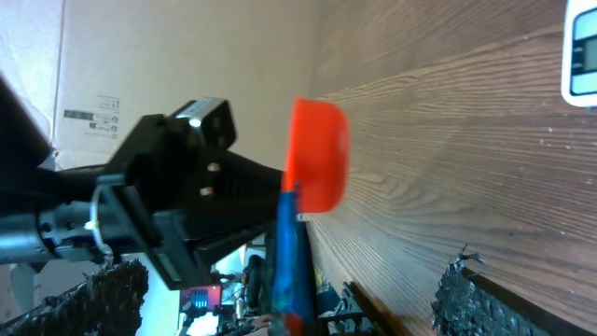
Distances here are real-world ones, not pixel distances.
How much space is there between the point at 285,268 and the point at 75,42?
833 mm

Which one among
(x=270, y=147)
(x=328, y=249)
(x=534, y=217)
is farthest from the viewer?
(x=270, y=147)

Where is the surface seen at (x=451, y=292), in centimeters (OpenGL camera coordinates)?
(4.7, -3.8, -9.0)

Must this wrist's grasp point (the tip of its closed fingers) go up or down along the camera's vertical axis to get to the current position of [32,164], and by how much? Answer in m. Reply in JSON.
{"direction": "up", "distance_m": 0.036}

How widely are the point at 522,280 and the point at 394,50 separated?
363 millimetres

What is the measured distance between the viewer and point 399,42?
0.465 m

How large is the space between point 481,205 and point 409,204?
0.380 ft

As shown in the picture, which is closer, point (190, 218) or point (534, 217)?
point (190, 218)

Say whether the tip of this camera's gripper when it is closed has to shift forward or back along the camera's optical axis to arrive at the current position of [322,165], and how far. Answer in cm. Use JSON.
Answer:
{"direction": "forward", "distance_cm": 5.5}

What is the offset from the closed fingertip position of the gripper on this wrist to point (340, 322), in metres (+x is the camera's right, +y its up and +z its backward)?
(0.063, -0.187, -0.334)

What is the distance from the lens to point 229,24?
0.791 meters

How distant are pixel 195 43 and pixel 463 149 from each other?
684 millimetres

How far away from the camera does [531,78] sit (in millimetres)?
260

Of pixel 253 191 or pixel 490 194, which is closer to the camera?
pixel 253 191

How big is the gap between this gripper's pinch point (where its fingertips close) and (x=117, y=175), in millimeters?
100

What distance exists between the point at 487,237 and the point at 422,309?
13.7cm

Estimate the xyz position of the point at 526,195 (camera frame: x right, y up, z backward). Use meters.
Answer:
(0.196, -0.025, -0.256)

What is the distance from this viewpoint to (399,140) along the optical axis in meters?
0.446

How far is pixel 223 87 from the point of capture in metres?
0.799

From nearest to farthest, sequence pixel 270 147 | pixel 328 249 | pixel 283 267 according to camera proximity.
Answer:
pixel 283 267 → pixel 328 249 → pixel 270 147

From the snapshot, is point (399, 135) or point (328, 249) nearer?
point (399, 135)

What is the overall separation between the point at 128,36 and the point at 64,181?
679 millimetres

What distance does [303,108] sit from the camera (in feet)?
0.523

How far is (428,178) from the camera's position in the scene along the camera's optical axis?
378 mm

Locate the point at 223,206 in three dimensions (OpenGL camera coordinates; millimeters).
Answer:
(-39, -21, -161)

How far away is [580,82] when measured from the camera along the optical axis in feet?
0.687

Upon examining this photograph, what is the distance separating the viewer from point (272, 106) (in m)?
0.854
